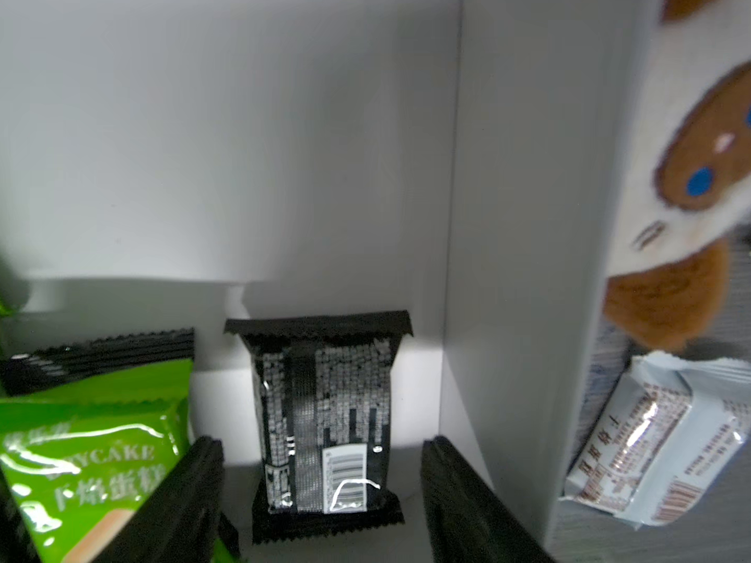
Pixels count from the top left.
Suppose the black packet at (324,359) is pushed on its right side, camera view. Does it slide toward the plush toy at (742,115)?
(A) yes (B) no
(B) no
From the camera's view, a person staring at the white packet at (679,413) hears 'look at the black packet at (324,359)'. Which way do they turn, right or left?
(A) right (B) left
(B) left
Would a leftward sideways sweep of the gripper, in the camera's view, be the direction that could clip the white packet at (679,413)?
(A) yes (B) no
(B) no
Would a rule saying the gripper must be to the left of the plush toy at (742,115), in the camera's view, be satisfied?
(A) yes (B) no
(A) yes
